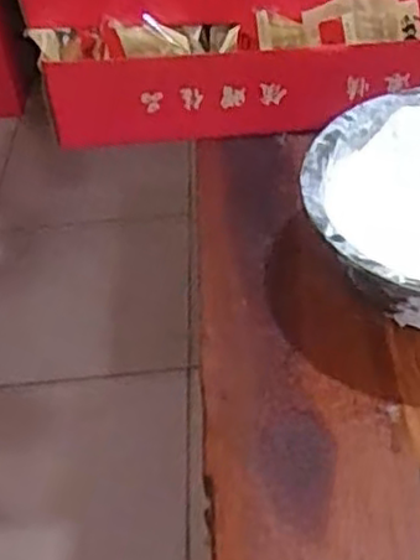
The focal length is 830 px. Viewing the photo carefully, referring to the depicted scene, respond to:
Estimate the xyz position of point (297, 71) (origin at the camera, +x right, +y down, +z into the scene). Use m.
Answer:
(0.075, -0.177, 0.687)

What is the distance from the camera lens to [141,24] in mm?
731

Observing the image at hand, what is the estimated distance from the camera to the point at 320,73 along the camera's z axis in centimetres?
68.6

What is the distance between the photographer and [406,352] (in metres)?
0.54

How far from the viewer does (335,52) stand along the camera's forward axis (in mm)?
670

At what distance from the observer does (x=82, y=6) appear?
2.660ft

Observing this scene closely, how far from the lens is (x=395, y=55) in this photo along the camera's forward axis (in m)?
0.68

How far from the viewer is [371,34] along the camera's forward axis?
0.69 meters

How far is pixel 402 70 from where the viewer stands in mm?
684

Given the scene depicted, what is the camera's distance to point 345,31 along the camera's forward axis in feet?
2.17
